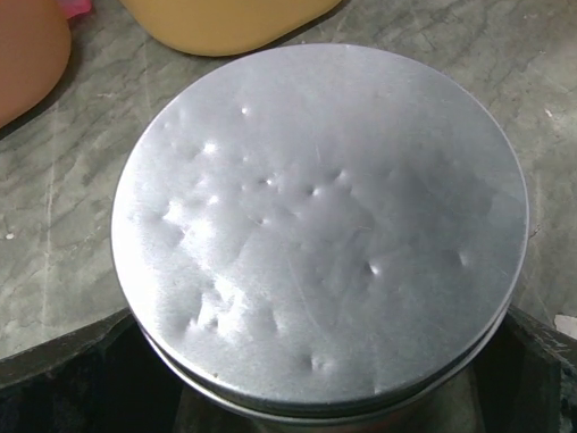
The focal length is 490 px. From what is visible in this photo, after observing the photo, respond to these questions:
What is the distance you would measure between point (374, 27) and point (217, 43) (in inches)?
2.59

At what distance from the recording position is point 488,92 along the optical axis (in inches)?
7.28

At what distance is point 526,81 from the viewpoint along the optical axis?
18.5 cm

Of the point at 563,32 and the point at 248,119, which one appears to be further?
the point at 563,32

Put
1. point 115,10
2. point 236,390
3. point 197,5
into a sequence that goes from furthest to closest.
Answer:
point 115,10 > point 197,5 > point 236,390

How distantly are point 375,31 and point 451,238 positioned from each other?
14.4cm

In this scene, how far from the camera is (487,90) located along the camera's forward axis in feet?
0.61

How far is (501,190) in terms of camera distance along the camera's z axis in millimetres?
91

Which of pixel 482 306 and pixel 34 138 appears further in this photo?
pixel 34 138

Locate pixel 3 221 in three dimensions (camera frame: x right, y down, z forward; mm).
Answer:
(-96, 2, 179)

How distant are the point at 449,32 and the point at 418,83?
113 mm

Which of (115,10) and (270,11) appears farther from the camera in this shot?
(115,10)

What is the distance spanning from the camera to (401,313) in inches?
3.23

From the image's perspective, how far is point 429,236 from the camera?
0.09 m

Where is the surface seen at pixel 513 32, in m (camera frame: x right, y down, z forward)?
(0.095, -0.078, 0.199)

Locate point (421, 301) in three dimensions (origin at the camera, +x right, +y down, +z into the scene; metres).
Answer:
(0.023, 0.015, 0.083)

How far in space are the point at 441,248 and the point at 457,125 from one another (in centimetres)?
2.9

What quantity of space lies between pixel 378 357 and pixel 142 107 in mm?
152

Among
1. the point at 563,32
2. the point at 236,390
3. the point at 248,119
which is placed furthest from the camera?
the point at 563,32

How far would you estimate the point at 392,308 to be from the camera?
3.25 inches

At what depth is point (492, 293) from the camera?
0.269ft

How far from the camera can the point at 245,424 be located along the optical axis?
138 millimetres

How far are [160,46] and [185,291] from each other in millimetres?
153
